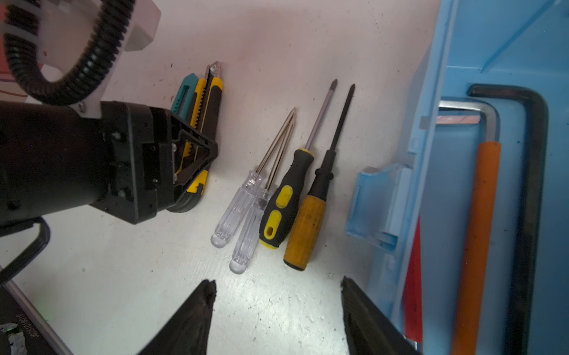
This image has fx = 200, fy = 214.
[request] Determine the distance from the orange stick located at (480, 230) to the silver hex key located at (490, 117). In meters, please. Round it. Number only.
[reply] 0.08
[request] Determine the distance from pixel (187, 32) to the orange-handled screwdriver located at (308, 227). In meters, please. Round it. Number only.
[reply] 0.28
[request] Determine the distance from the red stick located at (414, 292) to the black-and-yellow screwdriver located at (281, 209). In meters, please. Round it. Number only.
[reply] 0.11
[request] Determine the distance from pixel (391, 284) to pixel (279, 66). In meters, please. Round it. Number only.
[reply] 0.21
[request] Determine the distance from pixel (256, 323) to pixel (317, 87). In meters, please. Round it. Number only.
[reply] 0.21
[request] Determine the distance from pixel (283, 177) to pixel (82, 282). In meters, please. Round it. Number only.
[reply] 0.27
